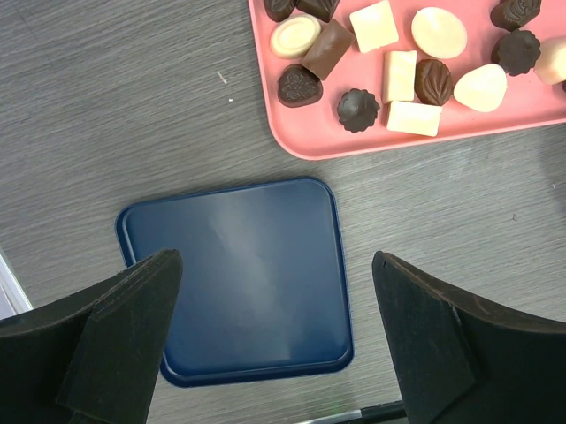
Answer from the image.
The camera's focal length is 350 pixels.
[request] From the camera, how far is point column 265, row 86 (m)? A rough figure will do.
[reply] About 0.25 m from the camera.
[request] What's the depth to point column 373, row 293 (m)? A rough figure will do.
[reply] It's about 0.31 m away.
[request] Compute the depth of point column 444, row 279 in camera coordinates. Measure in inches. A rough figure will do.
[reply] It's about 12 in away.
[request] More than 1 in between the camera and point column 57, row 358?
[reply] Yes
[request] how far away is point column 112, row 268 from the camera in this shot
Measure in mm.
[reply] Somewhere near 310 mm.
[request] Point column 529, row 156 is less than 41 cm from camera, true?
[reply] Yes
